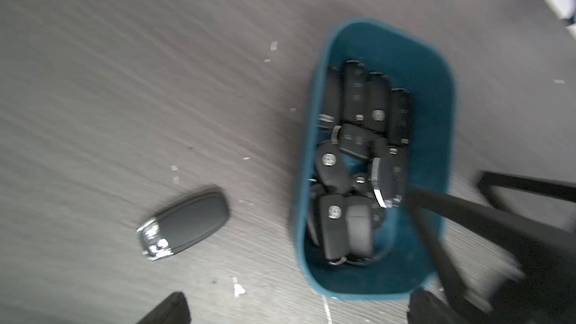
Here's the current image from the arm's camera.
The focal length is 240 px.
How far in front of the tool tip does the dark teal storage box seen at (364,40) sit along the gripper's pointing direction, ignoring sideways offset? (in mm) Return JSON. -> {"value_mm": 213}
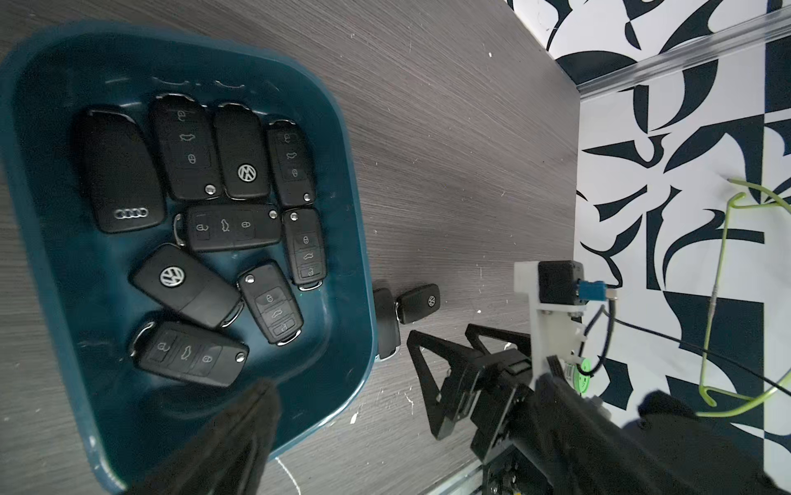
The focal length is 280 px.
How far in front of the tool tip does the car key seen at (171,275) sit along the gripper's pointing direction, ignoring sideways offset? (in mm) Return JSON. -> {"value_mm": 89}
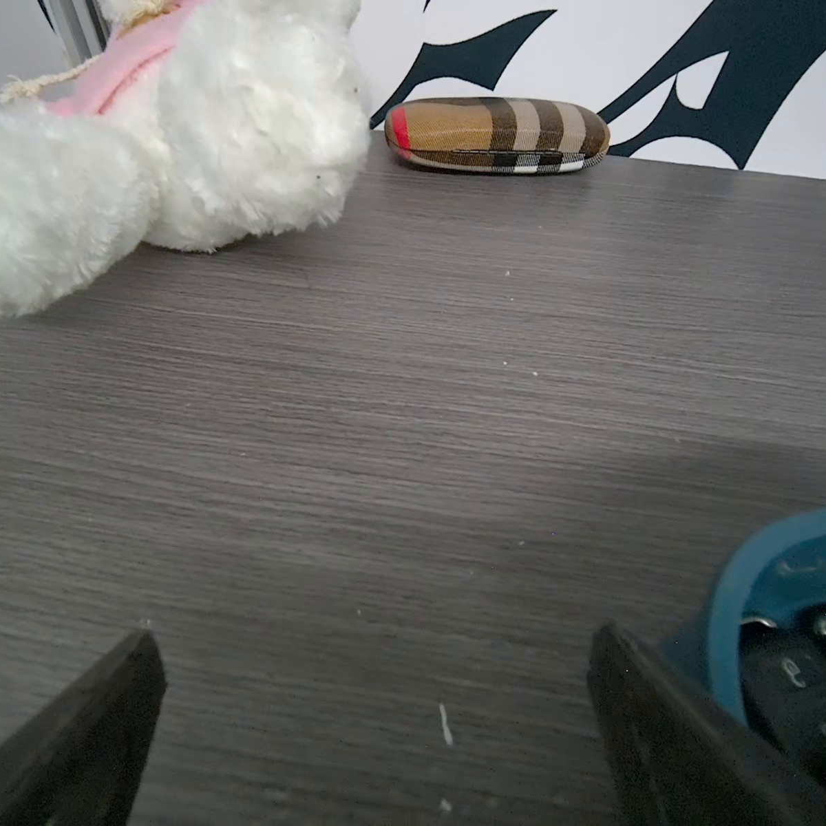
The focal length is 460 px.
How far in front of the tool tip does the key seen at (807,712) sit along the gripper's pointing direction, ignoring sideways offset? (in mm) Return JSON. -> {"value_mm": 14}
